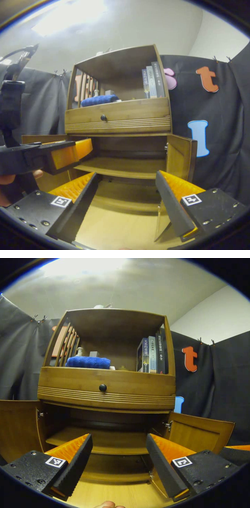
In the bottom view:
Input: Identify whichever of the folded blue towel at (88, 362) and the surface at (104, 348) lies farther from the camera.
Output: The surface at (104, 348)
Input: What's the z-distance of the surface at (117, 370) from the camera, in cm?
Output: 38.5 cm
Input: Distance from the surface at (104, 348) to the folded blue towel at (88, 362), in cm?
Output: 42.0 cm
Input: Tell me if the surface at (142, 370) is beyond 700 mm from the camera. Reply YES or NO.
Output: NO
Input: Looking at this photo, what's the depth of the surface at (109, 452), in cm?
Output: 36.4 cm
